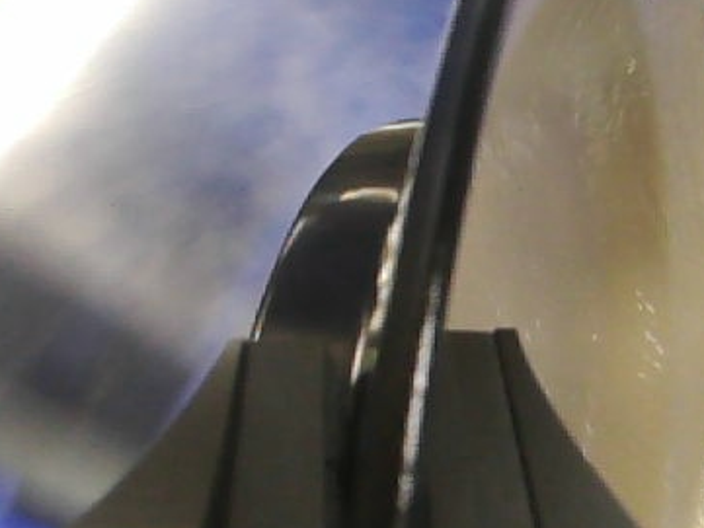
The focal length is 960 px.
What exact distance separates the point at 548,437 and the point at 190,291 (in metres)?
0.267

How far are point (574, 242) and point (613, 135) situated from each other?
0.028m

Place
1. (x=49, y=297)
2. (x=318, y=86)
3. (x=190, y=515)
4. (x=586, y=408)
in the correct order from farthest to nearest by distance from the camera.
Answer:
1. (x=318, y=86)
2. (x=49, y=297)
3. (x=586, y=408)
4. (x=190, y=515)

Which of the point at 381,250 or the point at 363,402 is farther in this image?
the point at 381,250

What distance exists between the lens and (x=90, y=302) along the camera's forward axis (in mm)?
311

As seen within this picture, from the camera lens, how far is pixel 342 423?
0.305 ft

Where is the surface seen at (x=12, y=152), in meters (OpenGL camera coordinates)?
(-0.103, 0.034, -0.293)

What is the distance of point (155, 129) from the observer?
0.343 metres

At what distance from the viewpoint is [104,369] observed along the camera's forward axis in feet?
1.002

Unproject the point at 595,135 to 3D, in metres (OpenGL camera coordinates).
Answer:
(0.052, 0.028, -0.204)

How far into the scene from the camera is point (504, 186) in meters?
0.160

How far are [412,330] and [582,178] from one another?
0.120 m

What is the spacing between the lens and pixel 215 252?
36.3 cm

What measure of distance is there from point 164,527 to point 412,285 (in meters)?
0.031

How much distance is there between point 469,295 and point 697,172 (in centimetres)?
11.5

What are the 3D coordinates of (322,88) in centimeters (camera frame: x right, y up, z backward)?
(-1.3, 8.0, -43.3)

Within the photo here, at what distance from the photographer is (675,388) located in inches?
9.62

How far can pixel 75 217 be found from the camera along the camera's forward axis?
11.95 inches

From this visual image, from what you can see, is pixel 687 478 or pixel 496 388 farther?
pixel 687 478

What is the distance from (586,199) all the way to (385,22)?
303 millimetres

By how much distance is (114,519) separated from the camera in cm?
8.1

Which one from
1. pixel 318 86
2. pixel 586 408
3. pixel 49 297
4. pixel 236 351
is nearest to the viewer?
pixel 236 351

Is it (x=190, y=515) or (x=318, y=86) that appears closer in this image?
(x=190, y=515)
